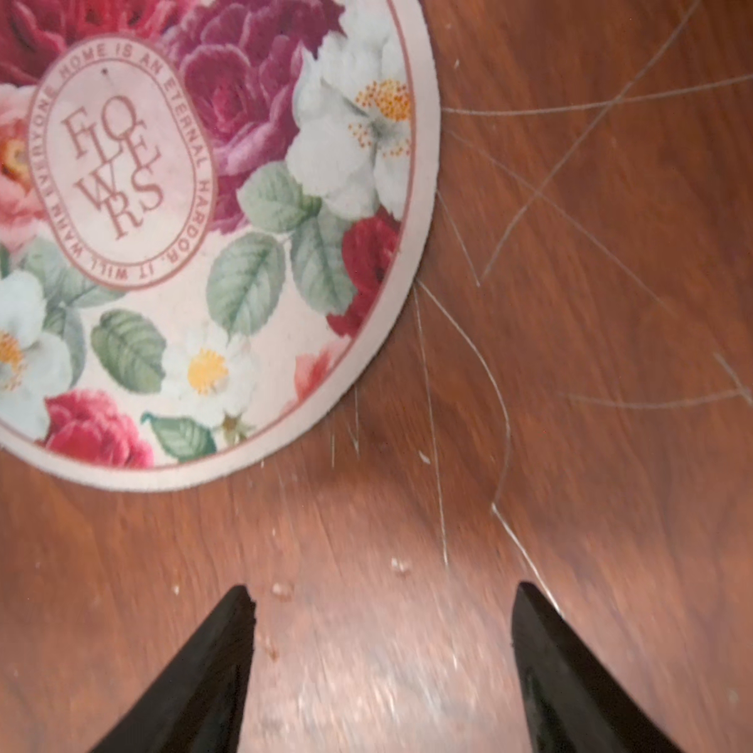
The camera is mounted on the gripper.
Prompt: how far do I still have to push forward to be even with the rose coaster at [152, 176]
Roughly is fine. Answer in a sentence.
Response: The forward offset of the rose coaster at [152, 176] from the gripper's fingertips along the approach axis is 7 cm.

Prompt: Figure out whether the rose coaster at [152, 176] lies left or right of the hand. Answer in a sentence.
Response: In the photo, the rose coaster at [152, 176] is found to the left of the gripper.

